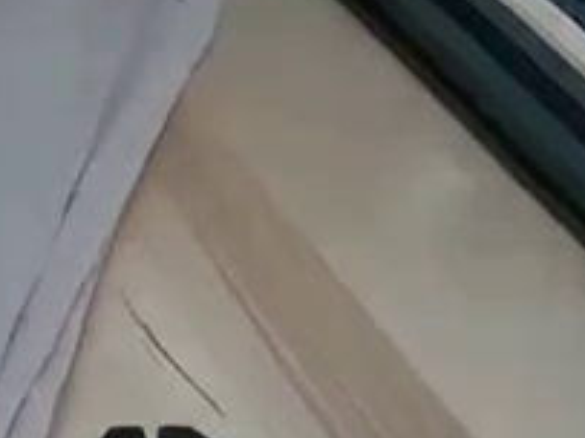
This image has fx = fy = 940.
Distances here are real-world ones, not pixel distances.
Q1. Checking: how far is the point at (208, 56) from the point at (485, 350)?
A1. Roughly 10.8 centimeters

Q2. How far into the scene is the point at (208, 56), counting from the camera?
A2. Roughly 27.0 centimeters

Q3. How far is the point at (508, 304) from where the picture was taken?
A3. Roughly 24.3 centimeters

